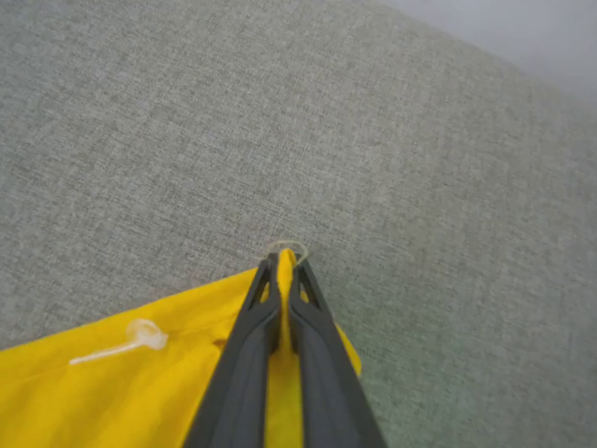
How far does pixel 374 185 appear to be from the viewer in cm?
14.0

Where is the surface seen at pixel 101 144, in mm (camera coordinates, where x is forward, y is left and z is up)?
(120, 80, 32)

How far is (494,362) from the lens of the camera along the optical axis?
5.16 inches

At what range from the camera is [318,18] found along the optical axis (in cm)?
16.3

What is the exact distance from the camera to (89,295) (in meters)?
0.11

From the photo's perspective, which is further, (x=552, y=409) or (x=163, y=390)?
(x=552, y=409)

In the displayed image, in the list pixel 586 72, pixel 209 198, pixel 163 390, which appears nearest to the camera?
pixel 163 390

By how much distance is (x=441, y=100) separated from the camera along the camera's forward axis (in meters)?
0.16

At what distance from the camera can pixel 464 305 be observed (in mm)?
134

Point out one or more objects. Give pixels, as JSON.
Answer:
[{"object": "clear plastic tag fastener", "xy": [137, 338]}]

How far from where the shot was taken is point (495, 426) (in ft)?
0.41

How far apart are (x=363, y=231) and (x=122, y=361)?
0.334 feet

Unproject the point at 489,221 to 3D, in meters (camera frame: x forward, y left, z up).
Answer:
(0.148, -0.090, 0.001)

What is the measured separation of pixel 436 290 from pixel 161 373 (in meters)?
0.11

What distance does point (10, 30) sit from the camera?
0.409 ft

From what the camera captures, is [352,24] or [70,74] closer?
[70,74]

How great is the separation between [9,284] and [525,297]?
0.691 ft

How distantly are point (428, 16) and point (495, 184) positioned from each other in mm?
187
